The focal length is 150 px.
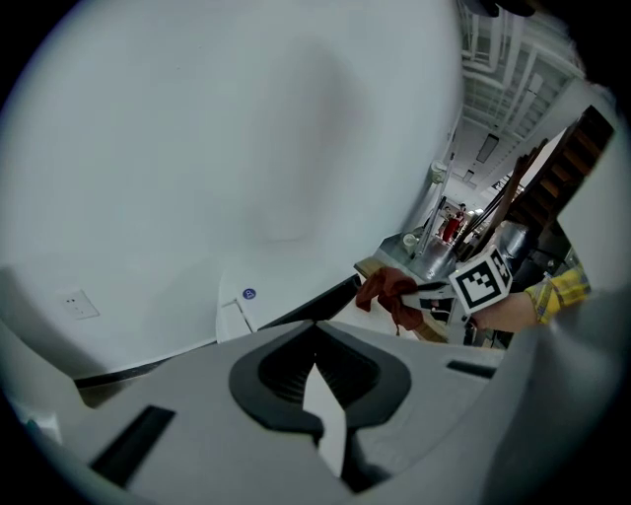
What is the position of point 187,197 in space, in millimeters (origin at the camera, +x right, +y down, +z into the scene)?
(-220, -91, 204)

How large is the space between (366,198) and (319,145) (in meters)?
0.384

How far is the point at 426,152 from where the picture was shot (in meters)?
0.857

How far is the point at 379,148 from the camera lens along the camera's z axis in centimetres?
47.6

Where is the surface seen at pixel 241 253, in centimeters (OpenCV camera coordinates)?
(-17.0, 0.8, 32.3)

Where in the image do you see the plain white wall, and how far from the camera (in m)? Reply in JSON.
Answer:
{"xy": [247, 129], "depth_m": 0.205}

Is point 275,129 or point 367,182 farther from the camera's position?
point 367,182

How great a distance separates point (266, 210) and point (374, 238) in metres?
0.907

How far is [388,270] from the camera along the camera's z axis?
292 millimetres

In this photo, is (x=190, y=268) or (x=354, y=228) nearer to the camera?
(x=190, y=268)

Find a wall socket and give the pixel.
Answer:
[80,307]

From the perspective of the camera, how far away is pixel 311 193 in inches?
15.80

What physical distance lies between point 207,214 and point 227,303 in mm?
172

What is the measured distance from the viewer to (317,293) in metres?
0.280

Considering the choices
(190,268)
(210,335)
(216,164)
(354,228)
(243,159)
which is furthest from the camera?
(354,228)

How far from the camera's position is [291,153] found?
289 millimetres

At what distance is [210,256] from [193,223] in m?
0.092

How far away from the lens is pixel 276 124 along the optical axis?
0.230m

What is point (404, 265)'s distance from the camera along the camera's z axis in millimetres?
1198
